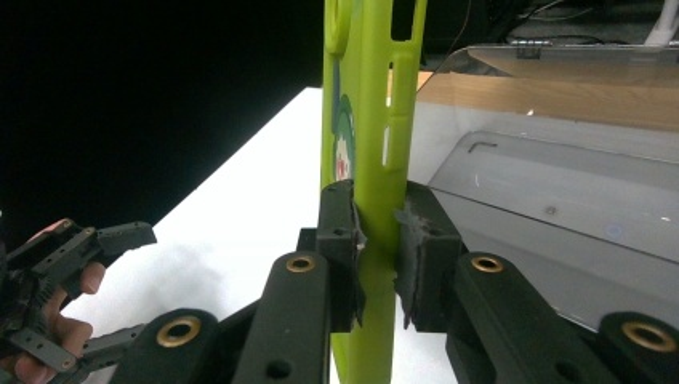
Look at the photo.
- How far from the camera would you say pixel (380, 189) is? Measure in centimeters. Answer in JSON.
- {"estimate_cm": 8.8}
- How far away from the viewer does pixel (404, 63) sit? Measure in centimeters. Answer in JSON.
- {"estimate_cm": 8.0}
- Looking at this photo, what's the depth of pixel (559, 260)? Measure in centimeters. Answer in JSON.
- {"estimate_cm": 26.0}
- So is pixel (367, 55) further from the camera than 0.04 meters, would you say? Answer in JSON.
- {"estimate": true}
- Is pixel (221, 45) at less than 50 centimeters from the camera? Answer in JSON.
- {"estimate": false}
